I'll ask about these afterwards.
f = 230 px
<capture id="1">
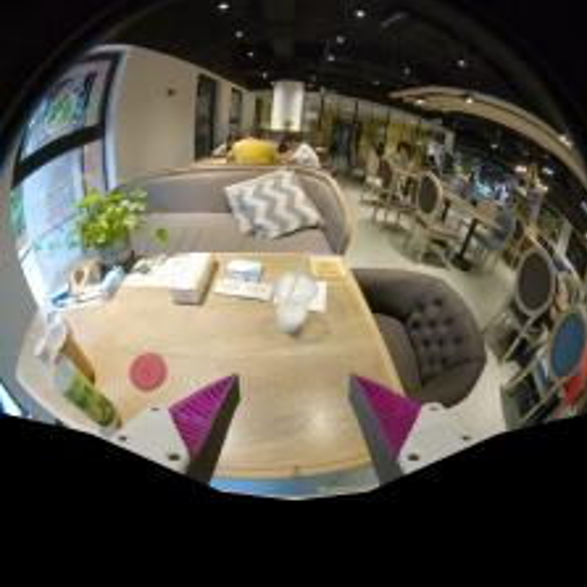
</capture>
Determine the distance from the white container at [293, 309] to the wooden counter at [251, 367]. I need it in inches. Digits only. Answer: 5.5
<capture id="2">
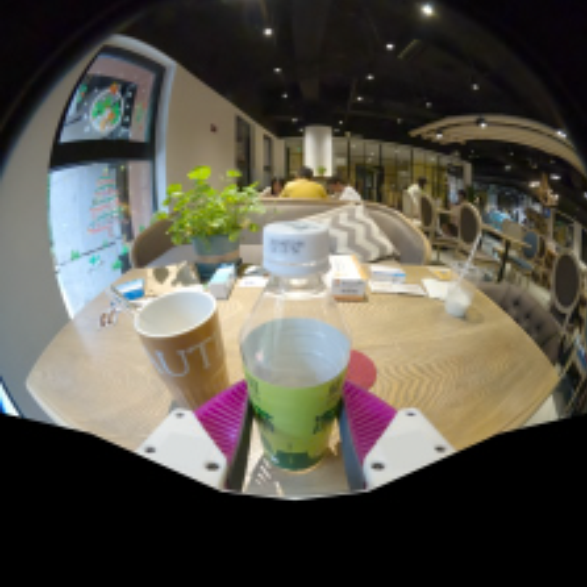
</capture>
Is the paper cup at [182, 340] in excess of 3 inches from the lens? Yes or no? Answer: Yes
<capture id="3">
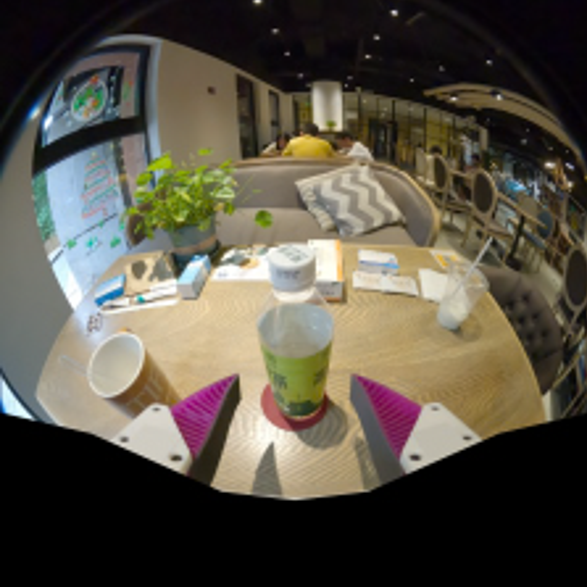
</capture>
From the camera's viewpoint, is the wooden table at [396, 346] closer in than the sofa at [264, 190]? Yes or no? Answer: Yes
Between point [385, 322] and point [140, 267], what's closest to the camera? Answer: point [385, 322]
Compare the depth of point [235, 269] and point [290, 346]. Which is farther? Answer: point [235, 269]
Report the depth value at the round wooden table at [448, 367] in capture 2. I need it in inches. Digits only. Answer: 11.3
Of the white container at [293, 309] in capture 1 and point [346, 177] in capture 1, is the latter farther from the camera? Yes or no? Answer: Yes
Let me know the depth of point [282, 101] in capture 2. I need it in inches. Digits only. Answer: 132.9
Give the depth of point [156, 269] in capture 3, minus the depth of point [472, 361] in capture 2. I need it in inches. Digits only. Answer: 9.0
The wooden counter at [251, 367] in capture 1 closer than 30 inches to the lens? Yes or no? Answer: Yes
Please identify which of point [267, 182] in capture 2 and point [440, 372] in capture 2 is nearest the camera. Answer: point [440, 372] in capture 2
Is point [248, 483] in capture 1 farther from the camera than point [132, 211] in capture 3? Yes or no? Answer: No
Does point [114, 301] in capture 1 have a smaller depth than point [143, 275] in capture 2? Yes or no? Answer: Yes
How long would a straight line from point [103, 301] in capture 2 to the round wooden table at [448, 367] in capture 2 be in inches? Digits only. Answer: 31.6
